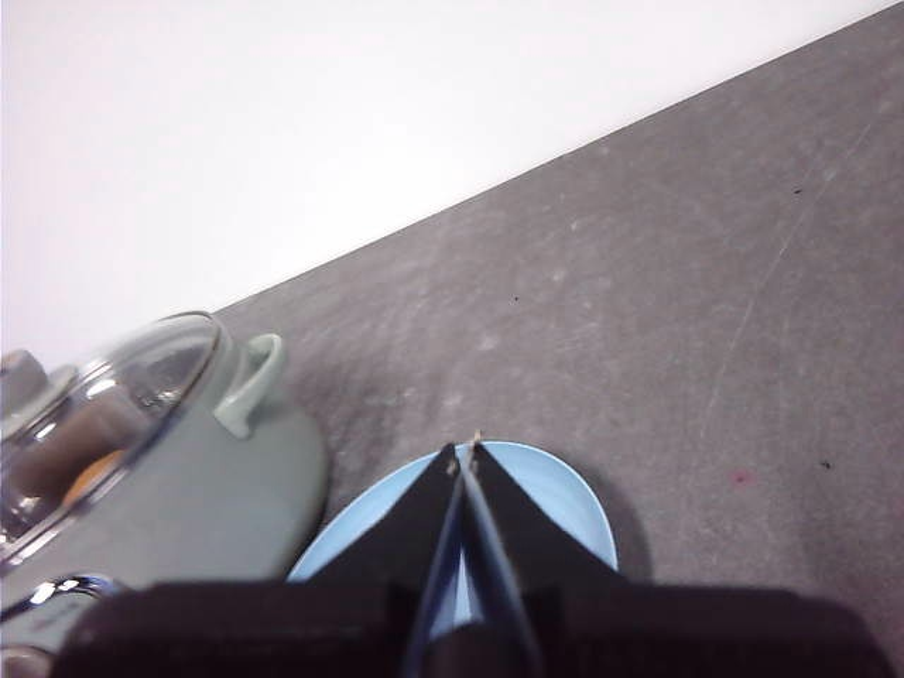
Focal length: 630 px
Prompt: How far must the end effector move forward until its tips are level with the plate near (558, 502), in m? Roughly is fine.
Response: 0.17 m

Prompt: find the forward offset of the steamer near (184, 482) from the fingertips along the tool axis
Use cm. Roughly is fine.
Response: 17 cm

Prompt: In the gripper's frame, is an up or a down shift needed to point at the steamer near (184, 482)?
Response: down

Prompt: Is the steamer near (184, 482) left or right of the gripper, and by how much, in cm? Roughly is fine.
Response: 15 cm left

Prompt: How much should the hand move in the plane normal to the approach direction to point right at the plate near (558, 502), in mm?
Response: 51 mm right, 132 mm down

